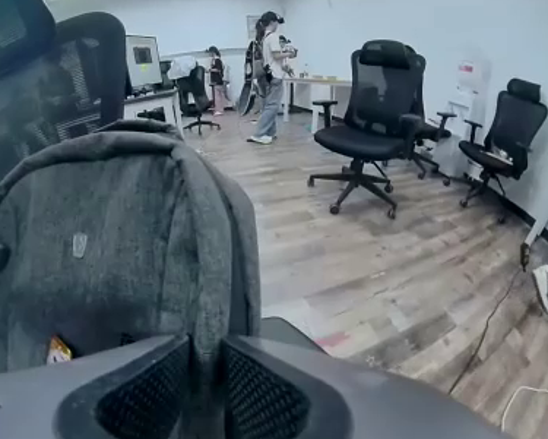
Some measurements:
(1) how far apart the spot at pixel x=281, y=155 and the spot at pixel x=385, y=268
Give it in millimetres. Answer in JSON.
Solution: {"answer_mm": 1633}
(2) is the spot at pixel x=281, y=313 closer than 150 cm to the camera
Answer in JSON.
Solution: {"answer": true}
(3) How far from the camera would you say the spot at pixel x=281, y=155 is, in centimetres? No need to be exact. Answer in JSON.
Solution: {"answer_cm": 238}
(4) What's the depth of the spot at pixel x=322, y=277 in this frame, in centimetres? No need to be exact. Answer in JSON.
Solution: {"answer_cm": 106}
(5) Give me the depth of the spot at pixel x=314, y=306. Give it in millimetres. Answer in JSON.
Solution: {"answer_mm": 923}
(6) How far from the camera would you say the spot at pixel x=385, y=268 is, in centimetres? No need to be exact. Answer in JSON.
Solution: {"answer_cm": 112}
